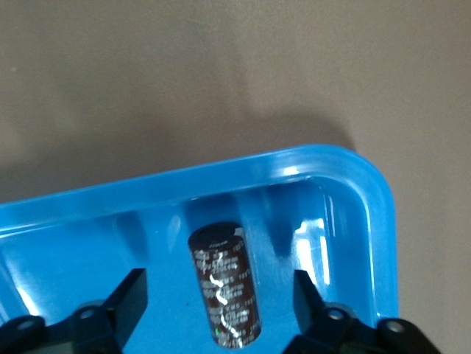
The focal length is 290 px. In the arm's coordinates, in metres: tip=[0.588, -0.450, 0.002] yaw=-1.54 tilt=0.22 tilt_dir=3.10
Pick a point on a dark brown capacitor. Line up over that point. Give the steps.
Dark brown capacitor: at (224, 284)
Going straight down, the gripper lands at: (219, 288)
Error right in the picture ≈ 0.005 m
Error up in the picture ≈ 0.020 m
Picture right, in the arm's axes = (cos(yaw), sin(yaw)) = (cos(-1.54), sin(-1.54)) = (0.031, -1.000)
Picture up, in the arm's axes = (-sin(yaw), cos(yaw)) = (1.000, 0.031)
Move = error right × picture right + error up × picture up = 0.005 × (0.031, -1.000) + 0.020 × (1.000, 0.031) = (0.020, -0.004) m
New position = tip + move = (0.588, -0.450) + (0.020, -0.004) = (0.608, -0.454) m
Distance to move = √(0.020² + (-0.004)²) = 0.02040 m
Lined up already (within 0.02 m)? 0.02040 ≥ 0.02, so no
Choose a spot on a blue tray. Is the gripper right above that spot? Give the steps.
Blue tray: at (346, 169)
Going straight down, the gripper lands at: (219, 288)
Error right in the picture ≈ 0.056 m
Error up in the picture ≈ 0.076 m
Picture right, in the arm's axes = (cos(yaw), sin(yaw)) = (cos(-1.54), sin(-1.54)) = (0.031, -1.000)
Picture up, in the arm's axes = (-sin(yaw), cos(yaw)) = (1.000, 0.031)
Move = error right × picture right + error up × picture up = 0.056 × (0.031, -1.000) + 0.076 × (1.000, 0.031) = (0.078, -0.054) m
New position = tip + move = (0.588, -0.450) + (0.078, -0.054) = (0.666, -0.504) m
Distance to move = √(0.078² + (-0.054)²) = 0.095 m
Lined up (within 0.02 m)? 0.095 ≥ 0.02, so no
